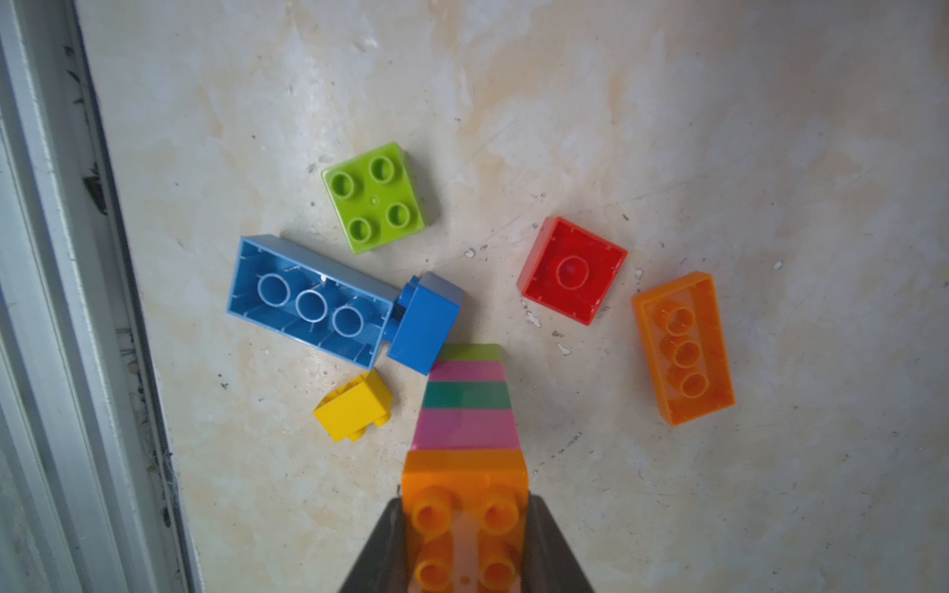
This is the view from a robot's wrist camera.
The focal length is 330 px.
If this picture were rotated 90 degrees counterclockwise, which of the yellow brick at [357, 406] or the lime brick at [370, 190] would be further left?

The lime brick.

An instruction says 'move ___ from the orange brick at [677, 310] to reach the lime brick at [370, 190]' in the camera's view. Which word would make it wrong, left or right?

Right.

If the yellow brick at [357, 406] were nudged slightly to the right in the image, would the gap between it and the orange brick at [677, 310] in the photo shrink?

Yes.

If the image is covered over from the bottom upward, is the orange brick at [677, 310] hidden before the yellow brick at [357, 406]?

No.

